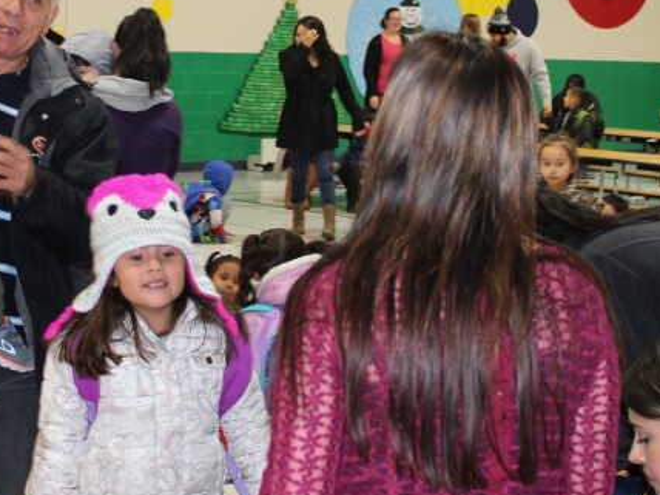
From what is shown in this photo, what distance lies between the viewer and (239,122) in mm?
15387

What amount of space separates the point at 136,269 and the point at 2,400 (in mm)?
397

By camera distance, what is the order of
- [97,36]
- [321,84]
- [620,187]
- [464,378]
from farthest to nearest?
[620,187] > [321,84] > [97,36] > [464,378]

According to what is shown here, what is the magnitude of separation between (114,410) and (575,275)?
117 cm

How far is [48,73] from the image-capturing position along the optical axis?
2820mm

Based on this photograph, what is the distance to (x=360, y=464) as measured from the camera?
5.75 feet

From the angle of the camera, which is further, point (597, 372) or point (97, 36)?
point (97, 36)

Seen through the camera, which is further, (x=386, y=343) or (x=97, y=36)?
(x=97, y=36)

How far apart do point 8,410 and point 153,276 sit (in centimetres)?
42

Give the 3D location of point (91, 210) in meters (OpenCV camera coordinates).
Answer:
(-0.45, -0.07, 2.74)

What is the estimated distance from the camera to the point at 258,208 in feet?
41.3

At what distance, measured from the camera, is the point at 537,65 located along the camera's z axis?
502 inches

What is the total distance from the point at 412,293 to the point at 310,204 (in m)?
11.4

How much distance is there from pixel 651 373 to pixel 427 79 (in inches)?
44.8

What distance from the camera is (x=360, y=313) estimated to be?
1.72m

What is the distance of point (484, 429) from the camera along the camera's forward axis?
5.68 ft

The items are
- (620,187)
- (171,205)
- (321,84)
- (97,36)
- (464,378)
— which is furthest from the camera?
(620,187)

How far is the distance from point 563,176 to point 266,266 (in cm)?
136

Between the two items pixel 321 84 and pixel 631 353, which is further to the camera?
pixel 321 84

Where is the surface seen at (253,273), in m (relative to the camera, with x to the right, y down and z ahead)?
(-0.27, 0.09, 5.23)

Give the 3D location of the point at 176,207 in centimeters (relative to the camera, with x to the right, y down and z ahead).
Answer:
(-29, -8, 278)

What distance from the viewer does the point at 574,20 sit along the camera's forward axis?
60.9ft

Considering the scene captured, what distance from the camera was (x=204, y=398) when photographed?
108 inches
